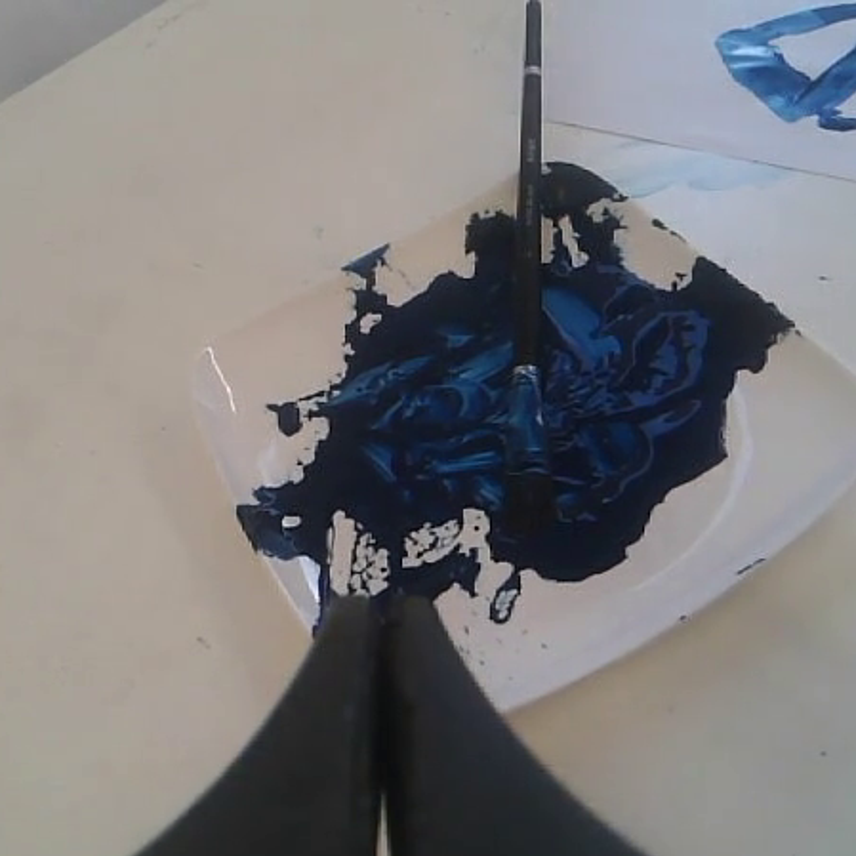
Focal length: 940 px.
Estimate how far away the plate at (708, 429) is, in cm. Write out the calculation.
Actual size ≈ 23.8 cm
Edges: (279, 578), (763, 300)
Size in pixels = √((763 - 279)² + (578 - 300)²) = 558 px
Depth = focal length · actual size / size in pixels = 940 · 23.8 / 558 = 40.1 cm
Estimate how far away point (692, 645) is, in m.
0.341
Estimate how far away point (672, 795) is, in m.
0.312
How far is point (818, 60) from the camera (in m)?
0.526
